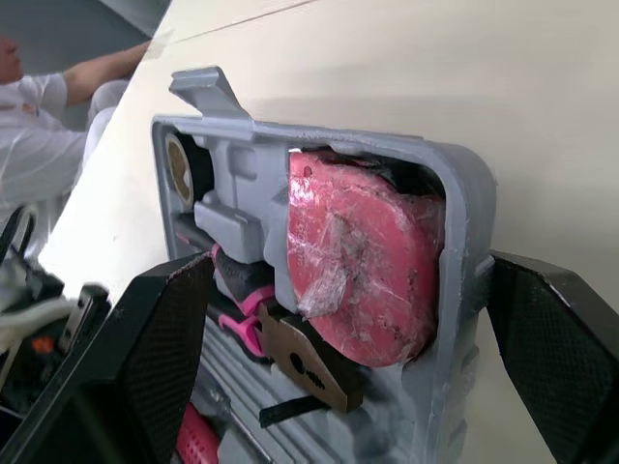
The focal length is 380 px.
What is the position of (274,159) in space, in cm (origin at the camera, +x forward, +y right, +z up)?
(13.6, -1.4, 2.6)

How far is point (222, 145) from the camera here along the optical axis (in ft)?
0.531

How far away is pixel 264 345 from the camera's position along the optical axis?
0.166 metres

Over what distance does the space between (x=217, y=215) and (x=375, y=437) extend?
10.8 cm

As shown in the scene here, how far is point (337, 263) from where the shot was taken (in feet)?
0.333

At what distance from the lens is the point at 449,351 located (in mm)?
86

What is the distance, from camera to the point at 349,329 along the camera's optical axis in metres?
0.107

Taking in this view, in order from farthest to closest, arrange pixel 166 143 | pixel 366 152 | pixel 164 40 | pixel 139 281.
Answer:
pixel 164 40 → pixel 166 143 → pixel 366 152 → pixel 139 281

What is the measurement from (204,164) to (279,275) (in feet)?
0.245

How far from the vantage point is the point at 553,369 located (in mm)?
67

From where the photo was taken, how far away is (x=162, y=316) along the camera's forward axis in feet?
0.220

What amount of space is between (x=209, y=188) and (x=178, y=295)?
4.68 inches

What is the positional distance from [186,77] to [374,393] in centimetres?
13.1

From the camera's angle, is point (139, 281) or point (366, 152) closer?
point (139, 281)

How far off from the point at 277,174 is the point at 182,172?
78 mm

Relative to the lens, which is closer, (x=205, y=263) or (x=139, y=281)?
(x=139, y=281)

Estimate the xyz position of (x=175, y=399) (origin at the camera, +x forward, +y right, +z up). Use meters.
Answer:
(0.072, -0.026, -0.032)

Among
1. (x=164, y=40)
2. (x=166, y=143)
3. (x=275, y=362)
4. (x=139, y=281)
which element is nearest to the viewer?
(x=139, y=281)

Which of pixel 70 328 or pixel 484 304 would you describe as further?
pixel 70 328

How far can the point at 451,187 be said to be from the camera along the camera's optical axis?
7.3cm

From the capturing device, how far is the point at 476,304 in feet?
0.278

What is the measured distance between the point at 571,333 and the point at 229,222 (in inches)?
4.91

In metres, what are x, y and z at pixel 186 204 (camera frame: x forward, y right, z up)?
(0.199, -0.067, 0.015)
